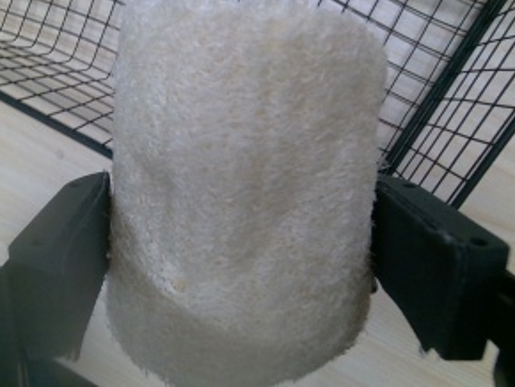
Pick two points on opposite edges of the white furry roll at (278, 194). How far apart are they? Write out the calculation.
Actual size ≈ 5.5 cm
Edges: (115, 187), (372, 198)
Size in pixels = √((372 − 115)² + (198 − 187)²) = 257 px
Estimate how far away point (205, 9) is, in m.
0.066
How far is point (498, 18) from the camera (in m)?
0.175
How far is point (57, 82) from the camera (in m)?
0.239
